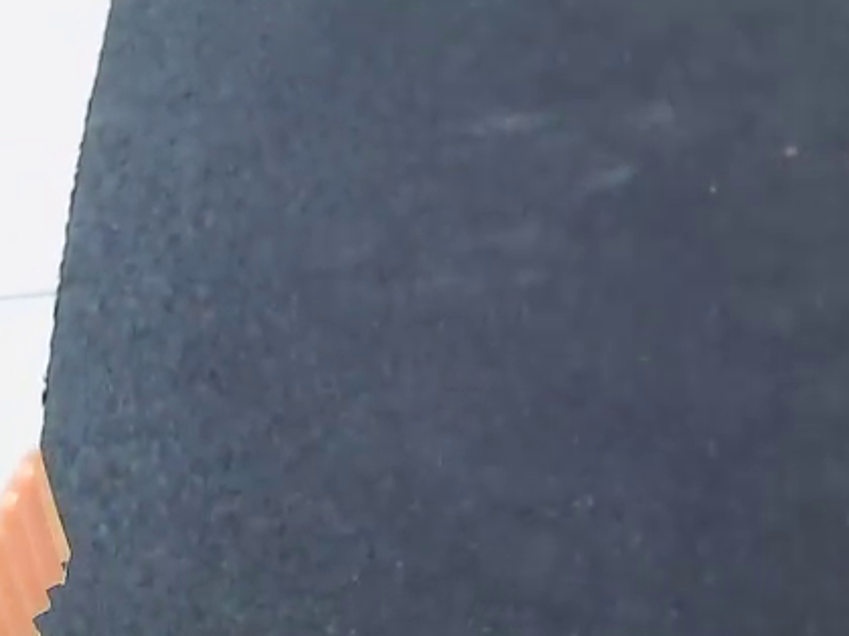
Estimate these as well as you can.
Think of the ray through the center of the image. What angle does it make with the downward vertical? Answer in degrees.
Approx. 26 deg.
